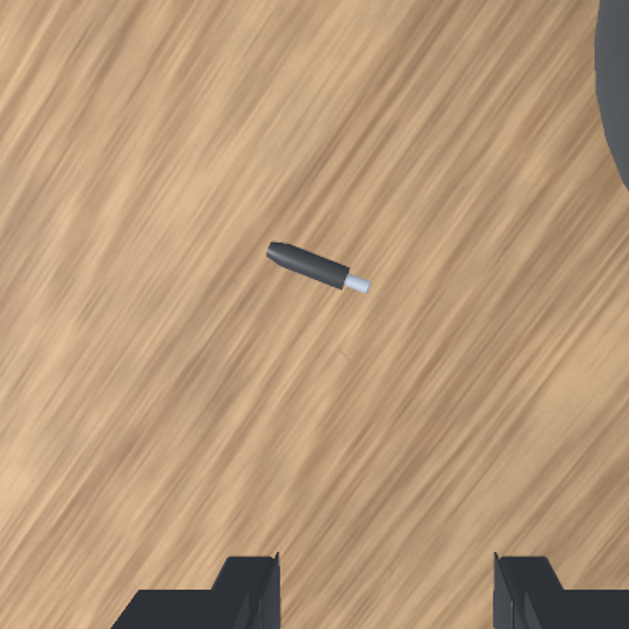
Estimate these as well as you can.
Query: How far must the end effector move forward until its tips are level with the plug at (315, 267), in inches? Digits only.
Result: 4.3
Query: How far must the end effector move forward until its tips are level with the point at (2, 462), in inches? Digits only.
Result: 4.8
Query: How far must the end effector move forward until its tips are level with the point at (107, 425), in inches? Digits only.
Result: 4.8
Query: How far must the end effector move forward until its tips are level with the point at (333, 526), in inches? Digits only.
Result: 4.8
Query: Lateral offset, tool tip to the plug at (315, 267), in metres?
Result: left by 0.030
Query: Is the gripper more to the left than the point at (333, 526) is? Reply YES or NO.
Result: NO
